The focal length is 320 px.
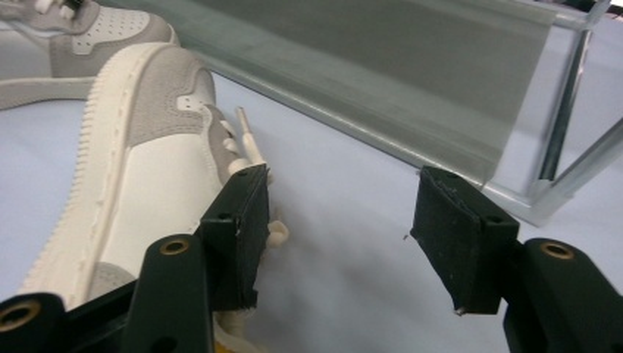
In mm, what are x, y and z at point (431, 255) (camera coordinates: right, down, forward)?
(35, 23, 93)

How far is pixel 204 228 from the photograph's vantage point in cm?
7.0

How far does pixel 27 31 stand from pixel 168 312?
0.231 m

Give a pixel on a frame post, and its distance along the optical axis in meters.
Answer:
(566, 111), 0.227 meters

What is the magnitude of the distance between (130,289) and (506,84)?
283mm

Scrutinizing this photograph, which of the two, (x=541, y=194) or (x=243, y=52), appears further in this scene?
(x=243, y=52)

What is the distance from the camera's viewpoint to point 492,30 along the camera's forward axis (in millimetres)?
301

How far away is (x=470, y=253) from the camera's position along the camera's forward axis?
7.3 centimetres

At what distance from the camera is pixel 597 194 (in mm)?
189

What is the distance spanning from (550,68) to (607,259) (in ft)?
0.585

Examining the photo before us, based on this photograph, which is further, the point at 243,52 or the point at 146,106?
the point at 243,52

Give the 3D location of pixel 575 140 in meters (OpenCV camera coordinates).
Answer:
(0.179, -0.025, 0.213)

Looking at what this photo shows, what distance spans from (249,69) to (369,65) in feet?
0.319

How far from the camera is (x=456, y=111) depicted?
0.228 m

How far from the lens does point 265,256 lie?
160 millimetres

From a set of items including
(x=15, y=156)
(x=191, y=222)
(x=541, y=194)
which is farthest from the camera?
(x=15, y=156)

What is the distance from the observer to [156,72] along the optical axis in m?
0.139

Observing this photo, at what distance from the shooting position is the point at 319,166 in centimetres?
19.7
